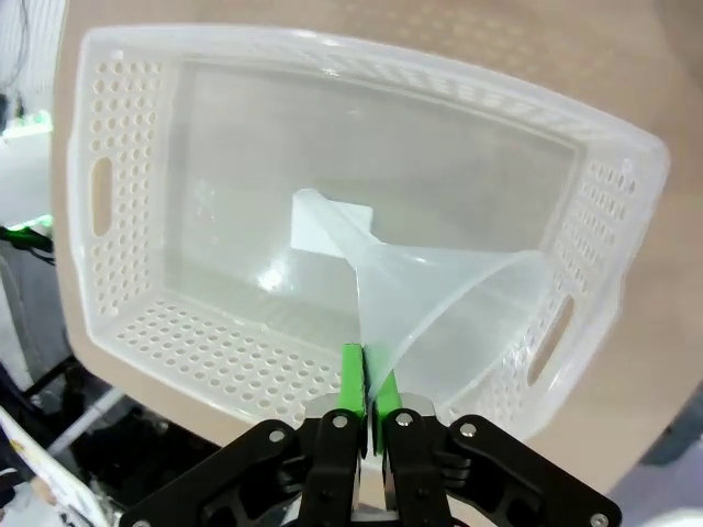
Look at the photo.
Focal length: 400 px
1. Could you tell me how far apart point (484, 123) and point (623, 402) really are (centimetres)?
22.6 centimetres
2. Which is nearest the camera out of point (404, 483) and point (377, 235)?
point (404, 483)
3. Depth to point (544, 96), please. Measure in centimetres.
12.3 centimetres
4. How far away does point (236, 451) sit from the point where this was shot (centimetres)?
9.0 centimetres
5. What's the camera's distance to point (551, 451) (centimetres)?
27.3 centimetres
